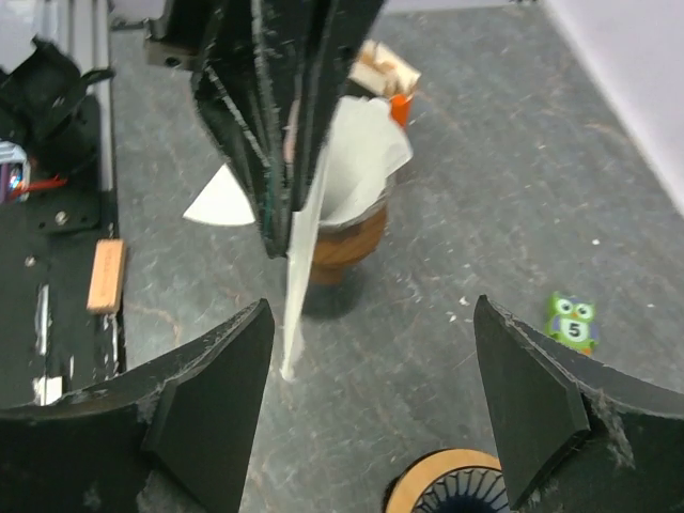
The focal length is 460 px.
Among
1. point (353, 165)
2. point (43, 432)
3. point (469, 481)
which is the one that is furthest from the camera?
point (353, 165)

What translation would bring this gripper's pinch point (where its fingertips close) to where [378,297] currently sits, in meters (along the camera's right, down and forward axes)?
(0.031, 0.028, 0.355)

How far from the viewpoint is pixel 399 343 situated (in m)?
0.481

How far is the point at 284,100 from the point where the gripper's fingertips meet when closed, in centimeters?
8.1

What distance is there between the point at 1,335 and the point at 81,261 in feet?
0.311

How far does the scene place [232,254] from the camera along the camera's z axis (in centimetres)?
51.7

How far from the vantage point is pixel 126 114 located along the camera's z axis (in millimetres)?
600

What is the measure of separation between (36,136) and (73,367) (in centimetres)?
22.2

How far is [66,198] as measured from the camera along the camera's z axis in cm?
52.4

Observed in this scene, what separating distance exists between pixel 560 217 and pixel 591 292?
0.346 ft

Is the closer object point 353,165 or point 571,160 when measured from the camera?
point 353,165

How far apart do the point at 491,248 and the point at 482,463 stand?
27.2cm

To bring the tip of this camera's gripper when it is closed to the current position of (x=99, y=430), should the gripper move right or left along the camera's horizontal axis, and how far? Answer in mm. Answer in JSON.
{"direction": "left", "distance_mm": 40}

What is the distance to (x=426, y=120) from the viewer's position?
634mm

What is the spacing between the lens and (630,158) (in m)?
0.630

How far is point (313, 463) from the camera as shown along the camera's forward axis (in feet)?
1.390

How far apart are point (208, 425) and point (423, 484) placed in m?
0.286

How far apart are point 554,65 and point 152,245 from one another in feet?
2.128

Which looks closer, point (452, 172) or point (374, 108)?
point (374, 108)

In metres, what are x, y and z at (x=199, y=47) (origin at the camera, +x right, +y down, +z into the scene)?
(-0.058, -0.086, 0.195)

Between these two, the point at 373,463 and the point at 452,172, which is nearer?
the point at 373,463

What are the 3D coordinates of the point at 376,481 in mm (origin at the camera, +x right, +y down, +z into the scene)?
(32, 205, 419)

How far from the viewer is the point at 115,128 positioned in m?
0.588

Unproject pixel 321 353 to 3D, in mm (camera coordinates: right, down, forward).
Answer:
(-20, 98, 471)

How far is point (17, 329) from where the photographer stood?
0.461 m

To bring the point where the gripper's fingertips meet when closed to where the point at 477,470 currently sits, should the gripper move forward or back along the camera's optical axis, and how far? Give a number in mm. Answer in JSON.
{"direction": "forward", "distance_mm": 145}

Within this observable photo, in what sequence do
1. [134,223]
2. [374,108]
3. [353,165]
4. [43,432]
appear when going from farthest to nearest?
[134,223], [353,165], [374,108], [43,432]
